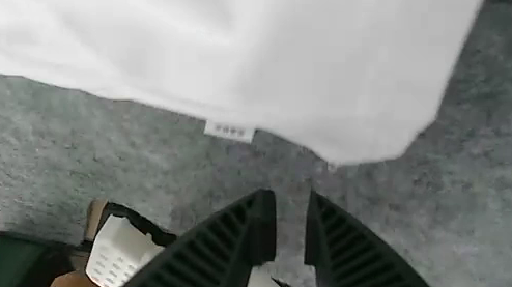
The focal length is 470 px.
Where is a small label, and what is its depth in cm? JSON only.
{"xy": [229, 131], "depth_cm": 16.7}
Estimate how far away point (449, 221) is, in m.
0.173
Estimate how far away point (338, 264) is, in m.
0.101
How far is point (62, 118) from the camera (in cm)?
19.0
